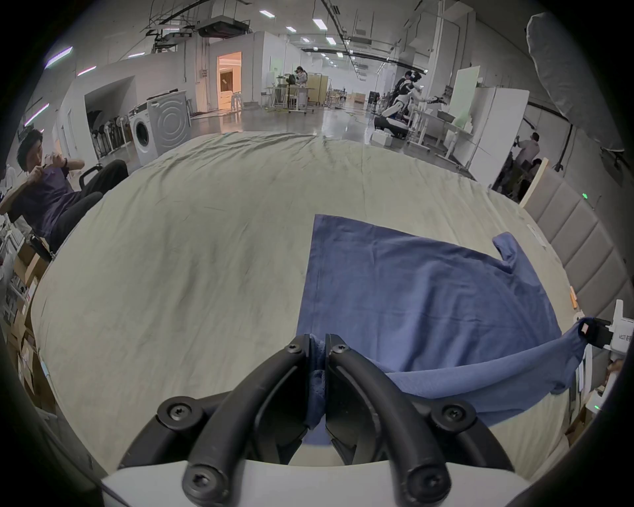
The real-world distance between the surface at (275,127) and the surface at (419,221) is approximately one hundred forty inches.
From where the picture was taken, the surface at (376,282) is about ten inches away.
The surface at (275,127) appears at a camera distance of one hundred fifteen inches.
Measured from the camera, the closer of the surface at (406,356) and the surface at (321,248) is the surface at (406,356).
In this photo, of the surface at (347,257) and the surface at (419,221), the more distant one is the surface at (419,221).
